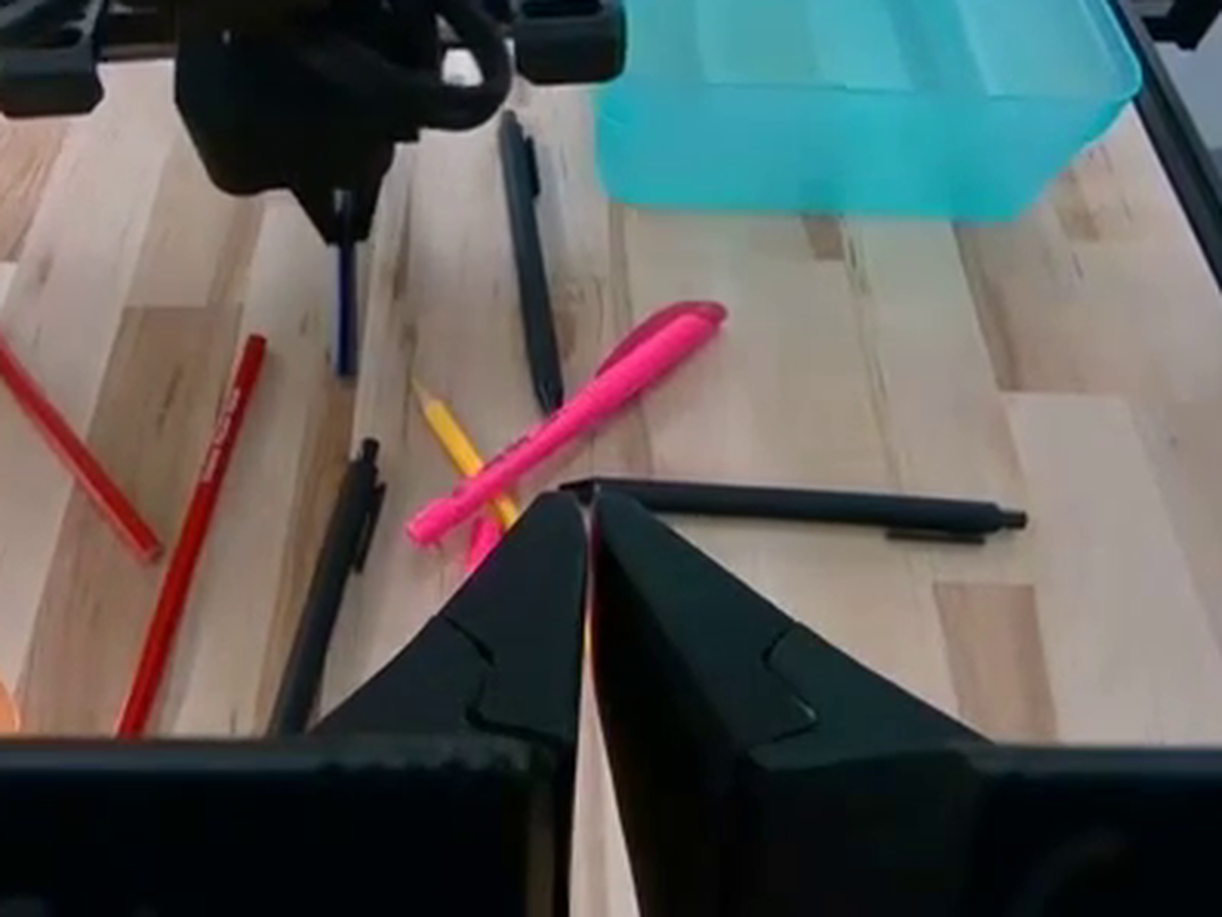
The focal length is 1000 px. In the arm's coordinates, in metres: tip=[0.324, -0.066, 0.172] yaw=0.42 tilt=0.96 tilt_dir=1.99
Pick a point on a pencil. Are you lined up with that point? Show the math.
Pencil: pixel (340, 315)
Where the gripper would land, going straight down: (547, 852)
Gap right in the picture ≈ -0.070 m
Gap up in the picture ≈ 0.170 m
Picture right, in the arm's axes = (cos(yaw), sin(yaw)) = (cos(0.42), sin(0.42)) = (0.913, 0.408)
Picture up, in the arm's axes = (-sin(yaw), cos(yaw)) = (-0.408, 0.913)
Move = gap right · picture right + gap up · picture up = -0.070 · (0.913, 0.408) + 0.170 · (-0.408, 0.913) = (-0.133, 0.127) m
Goal = tip + move = (0.324, -0.066) + (-0.133, 0.127) = (0.191, 0.061) m
Distance to move = √((-0.133)² + 0.127²) = 0.184 m
Lined up (within 0.02 m)? 0.184 ≥ 0.02, so no
